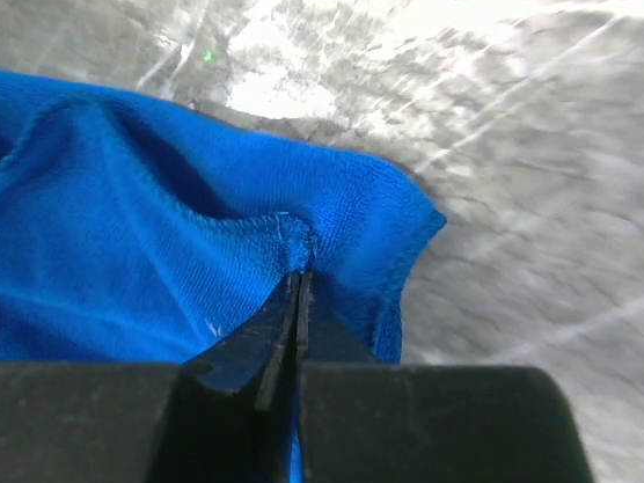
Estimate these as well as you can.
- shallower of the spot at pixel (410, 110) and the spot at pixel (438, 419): the spot at pixel (438, 419)
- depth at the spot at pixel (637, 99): 12.4 centimetres
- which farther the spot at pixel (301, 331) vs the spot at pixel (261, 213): the spot at pixel (261, 213)
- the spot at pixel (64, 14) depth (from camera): 16.1 centimetres
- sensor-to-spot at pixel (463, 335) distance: 16.6 centimetres
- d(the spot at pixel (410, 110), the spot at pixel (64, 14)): 13.0 centimetres
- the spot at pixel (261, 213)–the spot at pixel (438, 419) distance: 13.5 centimetres
